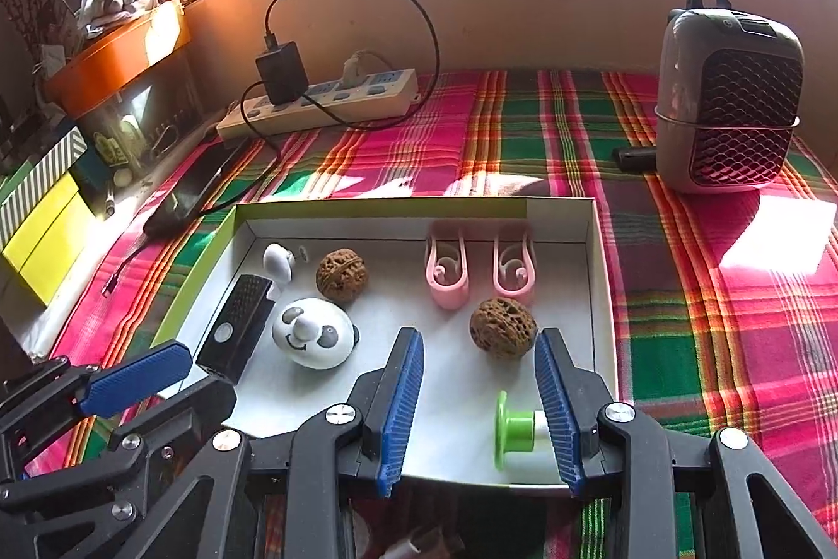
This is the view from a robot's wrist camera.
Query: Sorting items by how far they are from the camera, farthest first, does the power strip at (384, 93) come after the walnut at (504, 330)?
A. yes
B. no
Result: B.
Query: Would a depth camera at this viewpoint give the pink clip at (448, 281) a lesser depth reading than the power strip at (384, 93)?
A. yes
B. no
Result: A.
